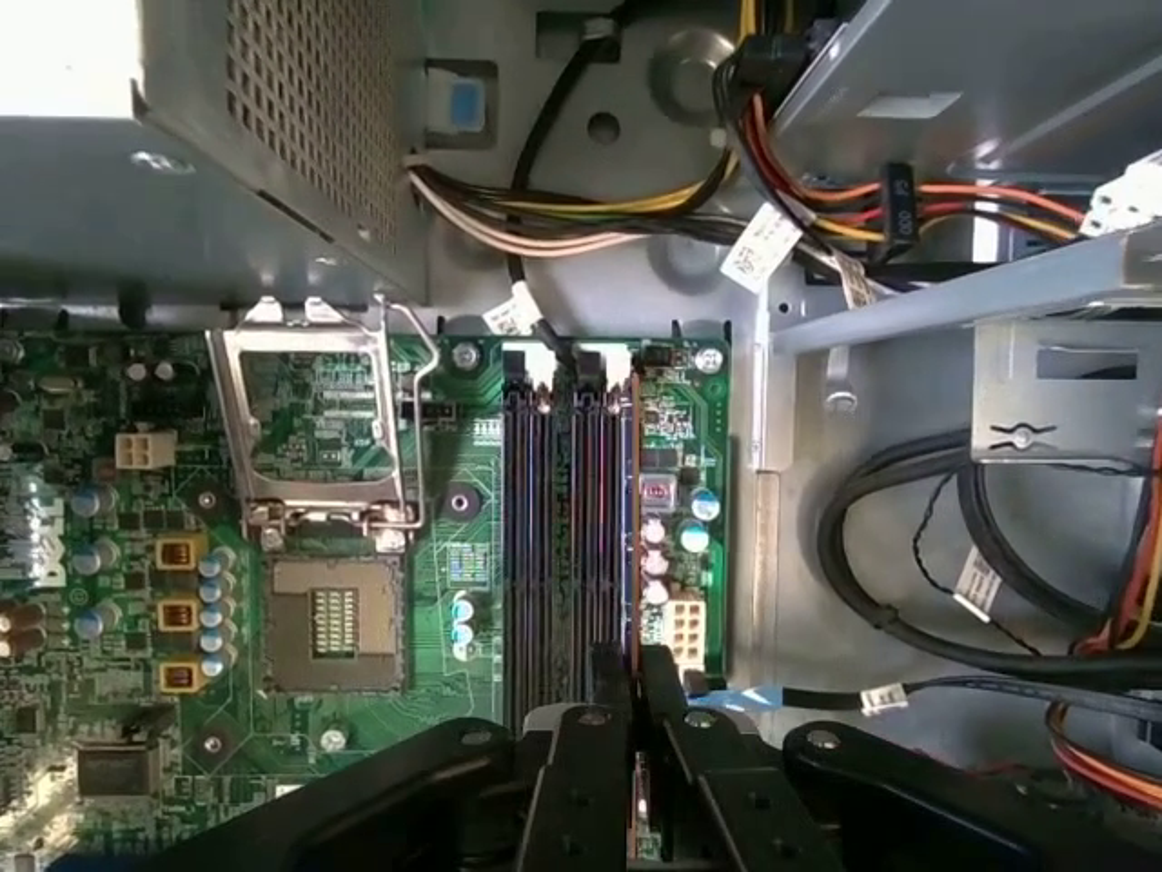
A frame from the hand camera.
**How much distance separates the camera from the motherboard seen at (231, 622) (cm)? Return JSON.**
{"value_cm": 21.5}

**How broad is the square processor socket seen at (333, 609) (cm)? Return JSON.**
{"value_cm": 4.0}

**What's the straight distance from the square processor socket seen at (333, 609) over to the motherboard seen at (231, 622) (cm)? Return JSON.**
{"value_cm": 3.1}

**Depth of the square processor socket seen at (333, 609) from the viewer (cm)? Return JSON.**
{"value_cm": 21.6}

